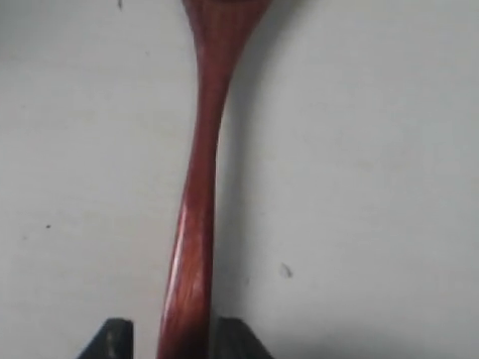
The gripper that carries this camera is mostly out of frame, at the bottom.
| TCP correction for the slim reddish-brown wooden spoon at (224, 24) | right by 15 millimeters, up by 75 millimeters |
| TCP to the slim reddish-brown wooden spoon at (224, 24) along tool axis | 62 millimeters |
